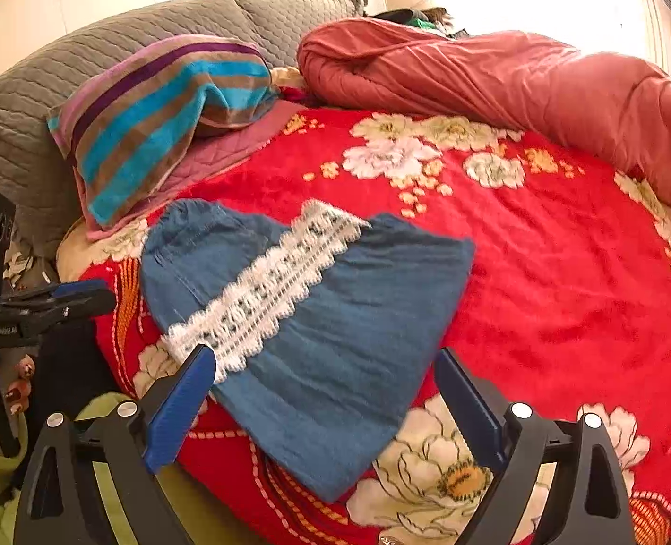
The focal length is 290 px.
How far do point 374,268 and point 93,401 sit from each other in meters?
0.282

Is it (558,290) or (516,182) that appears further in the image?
(516,182)

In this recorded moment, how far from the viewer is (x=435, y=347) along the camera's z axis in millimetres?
192

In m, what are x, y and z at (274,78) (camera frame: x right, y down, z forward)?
(-0.210, -0.694, 0.852)

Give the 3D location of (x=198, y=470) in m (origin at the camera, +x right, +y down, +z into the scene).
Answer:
(-0.099, 0.146, 0.159)

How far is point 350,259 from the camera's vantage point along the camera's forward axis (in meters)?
0.257

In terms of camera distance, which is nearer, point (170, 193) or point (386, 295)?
point (386, 295)

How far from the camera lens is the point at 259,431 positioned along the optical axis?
15.6 cm

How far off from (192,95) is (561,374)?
2.313 feet

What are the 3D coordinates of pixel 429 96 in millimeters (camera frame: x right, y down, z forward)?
(223, -409, 561)

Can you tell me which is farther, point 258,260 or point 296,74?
point 296,74

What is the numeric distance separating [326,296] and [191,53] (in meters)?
0.660

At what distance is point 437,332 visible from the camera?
0.200 meters

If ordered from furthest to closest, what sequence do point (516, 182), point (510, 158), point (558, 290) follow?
point (510, 158) > point (516, 182) > point (558, 290)

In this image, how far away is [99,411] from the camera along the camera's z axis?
163 mm

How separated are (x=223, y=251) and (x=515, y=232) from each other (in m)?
0.330

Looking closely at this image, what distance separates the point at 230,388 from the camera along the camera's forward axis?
0.592 ft

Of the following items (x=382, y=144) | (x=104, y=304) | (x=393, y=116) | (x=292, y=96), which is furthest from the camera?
(x=292, y=96)

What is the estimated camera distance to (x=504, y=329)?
199 mm

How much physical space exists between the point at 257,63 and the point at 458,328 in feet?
2.578

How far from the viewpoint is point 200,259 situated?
0.954ft

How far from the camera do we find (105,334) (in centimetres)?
25.3

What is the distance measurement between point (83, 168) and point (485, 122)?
85.5 cm
